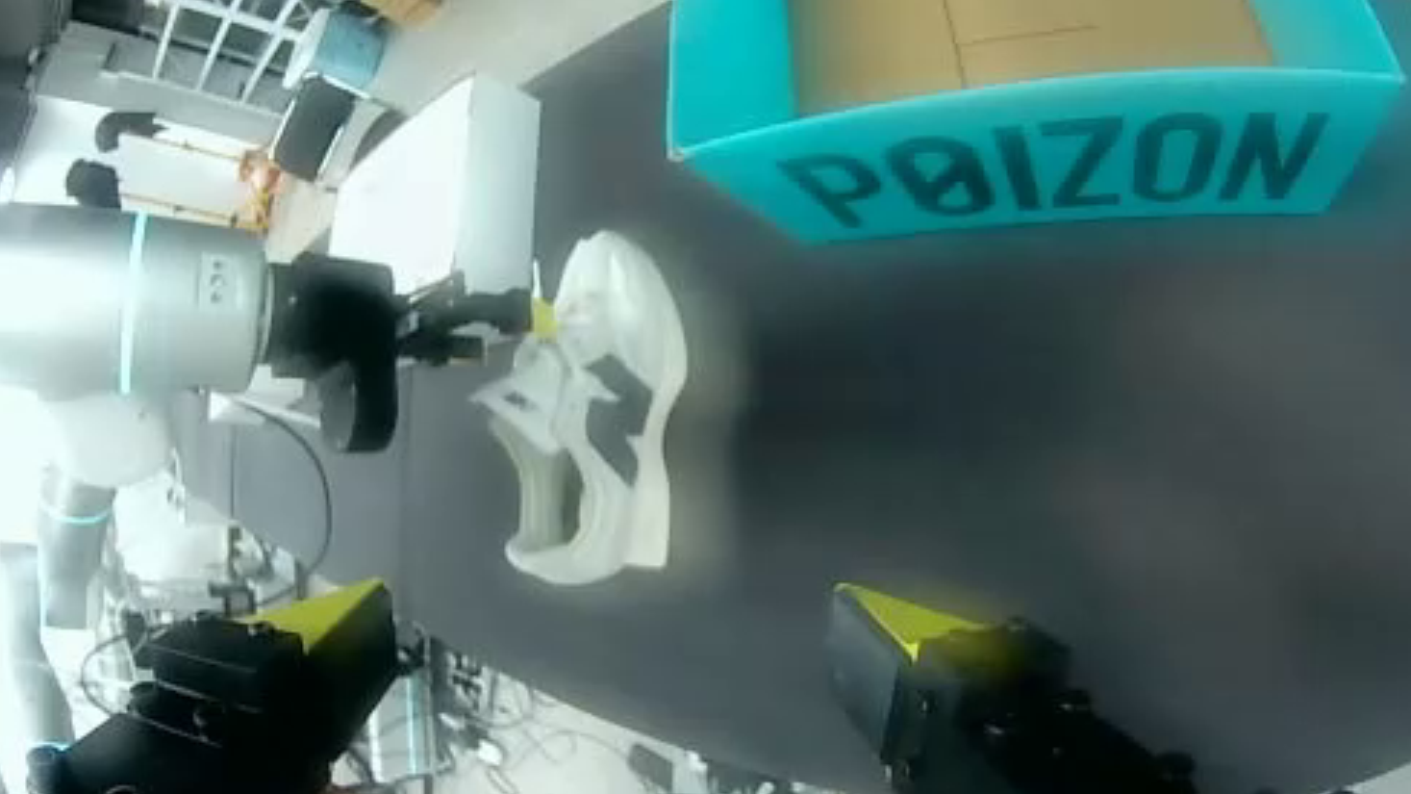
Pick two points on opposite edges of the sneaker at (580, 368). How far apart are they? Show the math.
True size ≈ 27.8 cm
Opposite edges: (560, 581), (594, 236)
Apparent size = √((594 - 560)² + (581 - 236)²) = 347 px
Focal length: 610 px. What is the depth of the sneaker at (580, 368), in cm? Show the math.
Depth = focal length · true size / apparent size = 610 · 27.8 / 347 = 48.9 cm
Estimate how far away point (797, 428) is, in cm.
41.5
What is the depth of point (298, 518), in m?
1.08
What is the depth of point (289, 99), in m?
4.20
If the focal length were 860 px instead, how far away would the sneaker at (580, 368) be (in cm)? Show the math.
Depth = focal length · true size / apparent size = 860 · 27.8 / 347 = 68.9 cm
